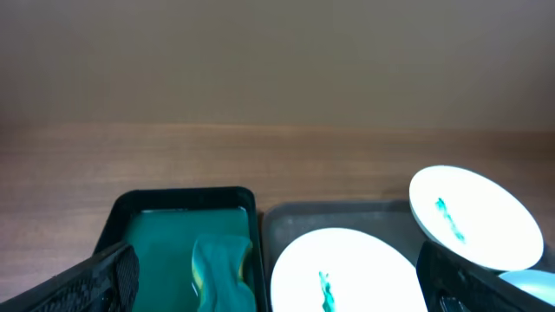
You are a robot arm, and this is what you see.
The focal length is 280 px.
Which is farther out, pixel (150, 174) or pixel (461, 277)? Reply in plain English.
Pixel (150, 174) is the more distant one.
How far is pixel (257, 157) from pixel (453, 230)? Reply in plain English.
Looks like 34.1 centimetres.
From the camera's point of view, is pixel (453, 230) more than 30 centimetres away? (yes/no)
Yes
Please determine how far apart pixel (461, 277) and pixel (150, 174) are. Reply in plain English.
Best guess: 48.2 centimetres.
